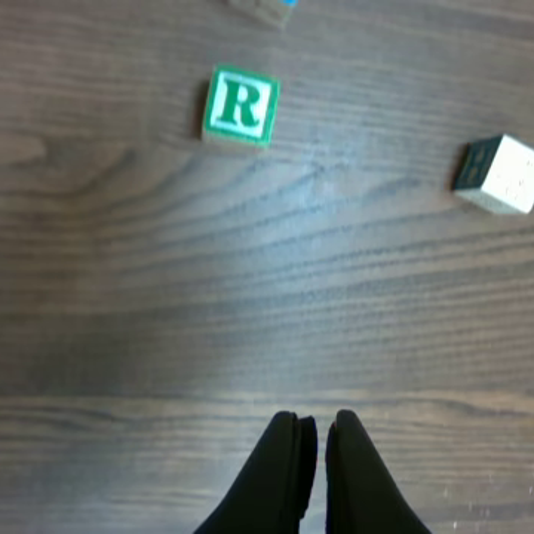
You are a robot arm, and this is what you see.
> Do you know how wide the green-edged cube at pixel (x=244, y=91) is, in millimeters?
29 mm.
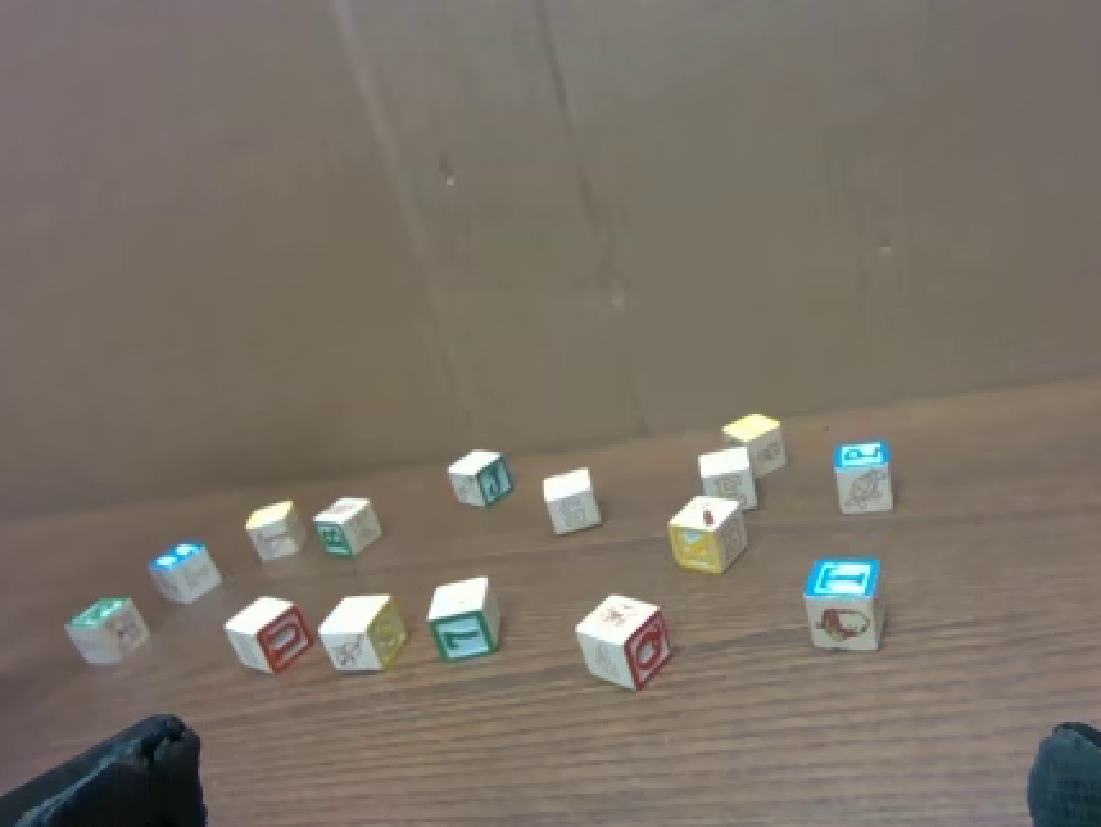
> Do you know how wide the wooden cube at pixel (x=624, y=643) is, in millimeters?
45 mm.
